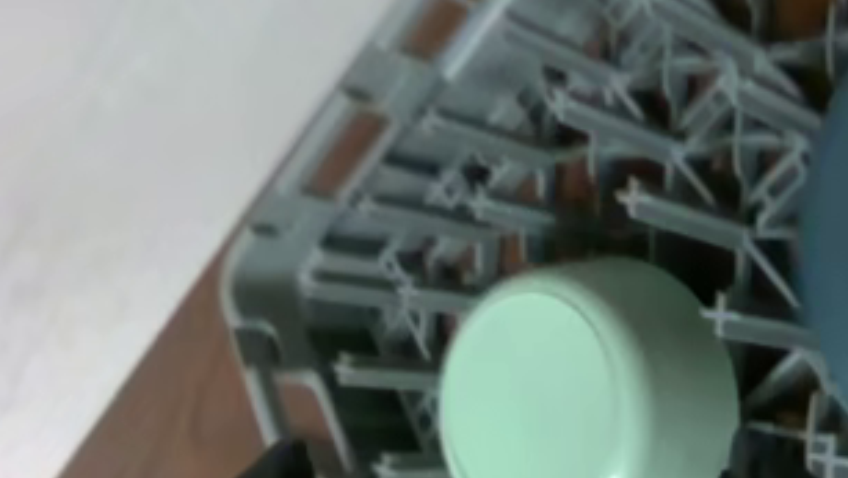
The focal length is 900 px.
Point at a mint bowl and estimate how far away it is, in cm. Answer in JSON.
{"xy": [581, 407], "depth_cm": 30.5}
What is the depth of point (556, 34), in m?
0.450
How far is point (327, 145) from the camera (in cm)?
45.2
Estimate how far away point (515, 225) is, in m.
0.457
